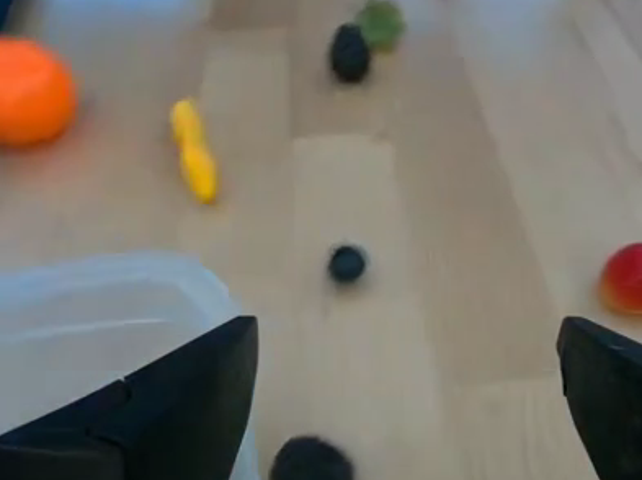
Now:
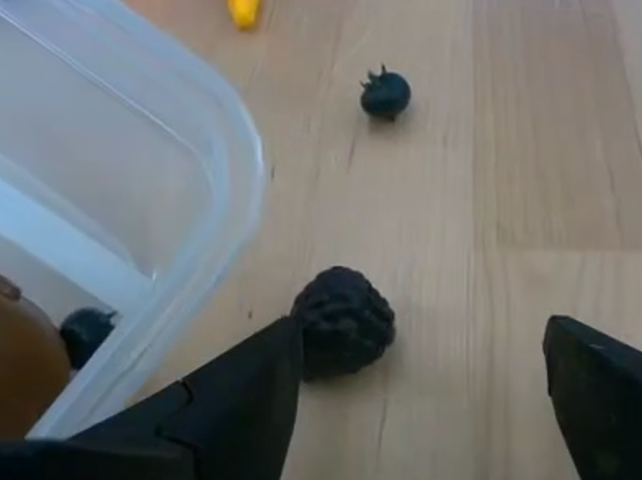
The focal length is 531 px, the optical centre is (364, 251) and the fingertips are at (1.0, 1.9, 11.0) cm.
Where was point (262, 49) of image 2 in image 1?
[225, 220]
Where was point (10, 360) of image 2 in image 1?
out of view
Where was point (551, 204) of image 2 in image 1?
[490, 343]
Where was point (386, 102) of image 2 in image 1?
[352, 271]
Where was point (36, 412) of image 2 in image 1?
out of view
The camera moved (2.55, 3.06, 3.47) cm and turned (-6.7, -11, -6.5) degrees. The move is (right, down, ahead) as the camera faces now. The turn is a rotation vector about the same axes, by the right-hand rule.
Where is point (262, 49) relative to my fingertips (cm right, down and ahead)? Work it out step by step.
In image 1: (225, 220)
Lens distortion: small
Corrected for the turn = (225, 220) rotated by (6.7, 11, 6.5) degrees = (336, 149)
Shift in y = 149 − 49 = 100 px
Pixels from centre = 149 − 251 = -102 px
Depth = (focal length × move down − pixels from centre × move ahead) / shift = (531 × 3.06 − (-102) × 3.47) / 100 = (1624.86 − (-353.94)) / 100 = 1978.8 / 100 = 19.8 cm
Right of the camera = (x − centre x) × depth / focal length = (262 − 364) × 19.8 / 531 = -3.8 cm
Down from the camera = (y − centre y) × depth / focal length = (49 − 251) × 19.8 / 531 = -7.5 cm
From the fingertips = (right, down, depth) − fingertips = (-3.8, -7.5, 19.8) − (1.0, 1.9, 11.0) = (-4.8, -9.4, 8.8) cm
If I closed now, would that point be between the fingertips? no
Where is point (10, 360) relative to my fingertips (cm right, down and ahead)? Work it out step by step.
In image 1: out of view, so can't triangulate
Depth ≈ 10.3 cm
Right of the camera = (x − centre x) × depth / focal length = (10 − 364) × 10.3 / 531 = -6.9 cm
Down from the camera = (y − centre y) × depth / focal length = (360 − 251) × 10.3 / 531 = 2.1 cm
From the fingertips = (right, down, depth) − fingertips = (-6.9, 2.1, 10.3) − (1.0, 1.9, 11.0) = (-7.9, 0.2, -0.7) cm
If I closed now, would that point be between the fingertips? no
